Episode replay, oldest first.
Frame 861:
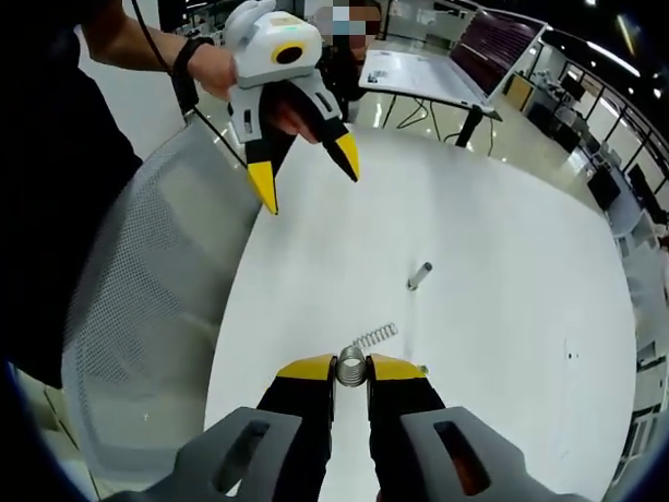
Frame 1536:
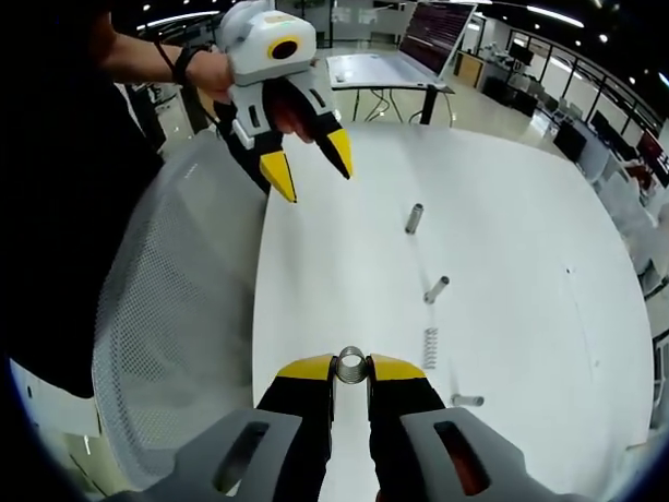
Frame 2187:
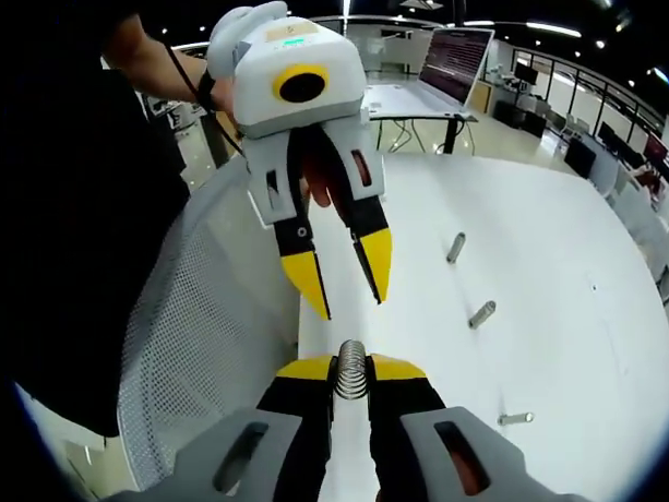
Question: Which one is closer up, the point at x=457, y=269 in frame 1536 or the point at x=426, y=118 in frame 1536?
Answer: The point at x=457, y=269 in frame 1536.

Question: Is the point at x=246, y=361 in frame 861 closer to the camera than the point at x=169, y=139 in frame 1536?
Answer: Yes.

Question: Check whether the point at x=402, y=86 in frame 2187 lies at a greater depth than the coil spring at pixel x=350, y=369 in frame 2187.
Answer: Yes.

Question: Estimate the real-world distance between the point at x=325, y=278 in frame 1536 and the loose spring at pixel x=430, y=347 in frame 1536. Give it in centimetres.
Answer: 16.4cm.

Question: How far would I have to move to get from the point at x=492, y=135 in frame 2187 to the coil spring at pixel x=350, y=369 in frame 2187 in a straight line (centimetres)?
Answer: 391.0cm.

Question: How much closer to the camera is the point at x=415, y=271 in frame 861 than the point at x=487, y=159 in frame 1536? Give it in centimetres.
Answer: 16.6cm.

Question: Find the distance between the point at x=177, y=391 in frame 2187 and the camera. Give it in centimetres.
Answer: 15.5cm.

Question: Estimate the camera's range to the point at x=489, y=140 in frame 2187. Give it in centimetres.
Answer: 246.3cm.

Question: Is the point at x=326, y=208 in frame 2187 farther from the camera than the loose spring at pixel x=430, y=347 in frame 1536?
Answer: Yes.

